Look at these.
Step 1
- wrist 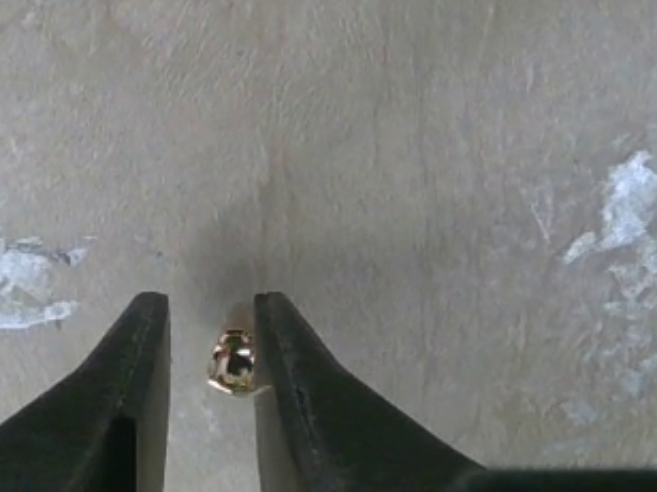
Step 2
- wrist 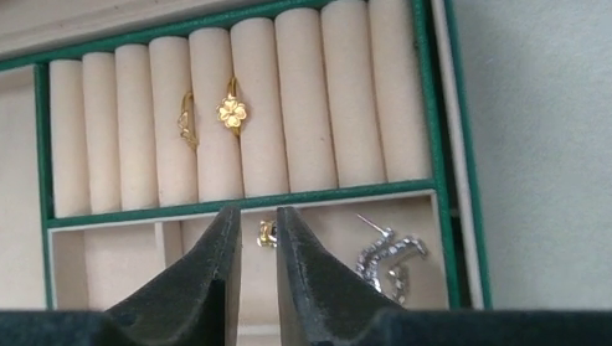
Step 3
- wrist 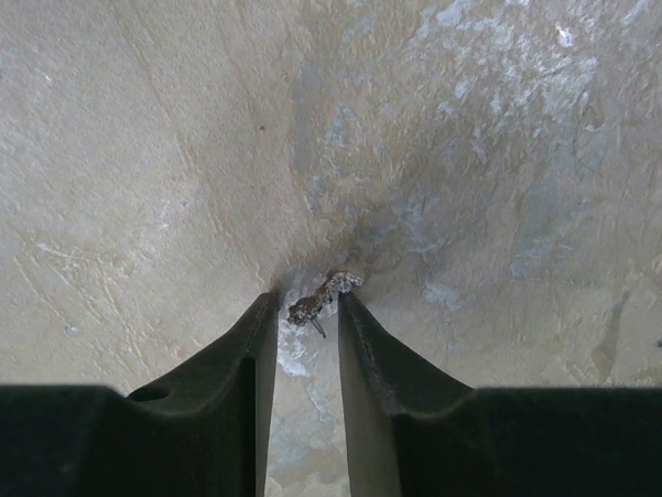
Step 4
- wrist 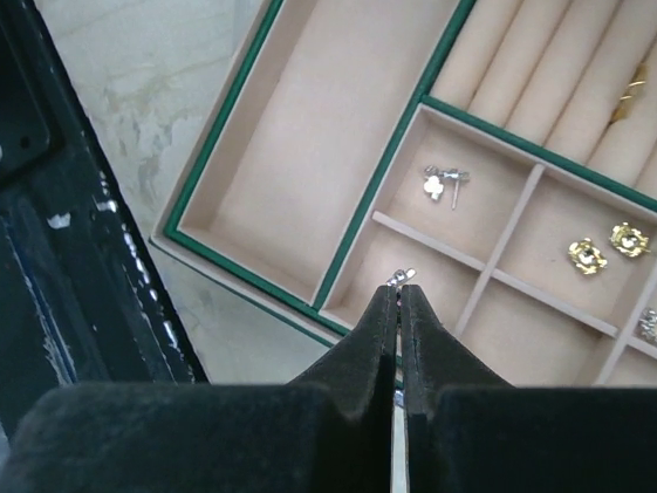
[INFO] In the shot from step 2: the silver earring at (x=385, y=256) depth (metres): 0.182
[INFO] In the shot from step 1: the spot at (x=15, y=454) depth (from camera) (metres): 0.081
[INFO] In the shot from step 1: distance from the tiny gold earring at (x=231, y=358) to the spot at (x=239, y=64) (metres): 0.052
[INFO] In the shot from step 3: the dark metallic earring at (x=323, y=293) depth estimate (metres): 0.150
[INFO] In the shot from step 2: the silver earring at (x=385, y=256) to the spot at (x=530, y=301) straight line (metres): 0.071
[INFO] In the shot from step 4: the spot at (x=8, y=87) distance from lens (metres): 0.290
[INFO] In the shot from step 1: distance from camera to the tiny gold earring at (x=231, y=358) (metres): 0.165
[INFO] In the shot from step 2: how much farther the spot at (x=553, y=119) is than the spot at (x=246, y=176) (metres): 0.030
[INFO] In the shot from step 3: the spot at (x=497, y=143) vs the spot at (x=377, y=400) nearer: spot at (x=377, y=400)
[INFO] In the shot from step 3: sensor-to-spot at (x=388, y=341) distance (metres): 0.103
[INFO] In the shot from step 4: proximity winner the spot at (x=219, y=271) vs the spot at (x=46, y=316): spot at (x=219, y=271)
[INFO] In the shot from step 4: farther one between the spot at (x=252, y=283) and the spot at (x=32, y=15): spot at (x=32, y=15)
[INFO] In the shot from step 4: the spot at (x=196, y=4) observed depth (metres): 0.269
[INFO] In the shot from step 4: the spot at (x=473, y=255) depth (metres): 0.182
